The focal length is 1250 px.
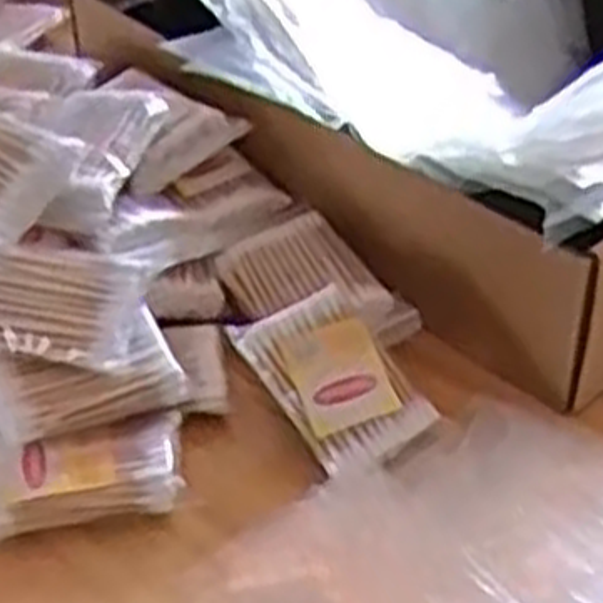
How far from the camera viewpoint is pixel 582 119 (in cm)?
49.4

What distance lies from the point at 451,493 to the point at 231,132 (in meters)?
0.224

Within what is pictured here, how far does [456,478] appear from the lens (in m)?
0.491

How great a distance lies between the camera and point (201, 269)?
58.4 cm

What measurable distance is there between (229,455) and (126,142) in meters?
0.160

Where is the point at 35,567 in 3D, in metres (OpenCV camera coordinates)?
(-0.102, 0.102, 0.474)

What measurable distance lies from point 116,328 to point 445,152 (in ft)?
0.518

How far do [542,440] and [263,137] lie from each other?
8.00 inches

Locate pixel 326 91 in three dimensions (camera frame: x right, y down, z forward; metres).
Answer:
(0.012, -0.101, 0.605)

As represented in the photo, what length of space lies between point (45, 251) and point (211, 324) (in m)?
0.081

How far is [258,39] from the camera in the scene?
0.639 metres

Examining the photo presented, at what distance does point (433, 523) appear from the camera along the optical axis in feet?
1.526

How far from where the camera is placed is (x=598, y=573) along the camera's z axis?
0.445 metres

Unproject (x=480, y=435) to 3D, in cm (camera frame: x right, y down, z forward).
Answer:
(7.5, 5.6, 52.0)

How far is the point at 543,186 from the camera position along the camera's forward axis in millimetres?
496

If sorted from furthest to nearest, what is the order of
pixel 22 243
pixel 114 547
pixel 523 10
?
1. pixel 523 10
2. pixel 22 243
3. pixel 114 547

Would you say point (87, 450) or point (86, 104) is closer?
point (87, 450)

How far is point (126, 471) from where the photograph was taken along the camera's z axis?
1.601 feet

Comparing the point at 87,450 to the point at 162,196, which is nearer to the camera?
the point at 87,450

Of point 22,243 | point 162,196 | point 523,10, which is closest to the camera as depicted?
point 22,243

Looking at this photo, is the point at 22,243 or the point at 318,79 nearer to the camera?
the point at 22,243

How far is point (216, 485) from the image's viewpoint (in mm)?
508
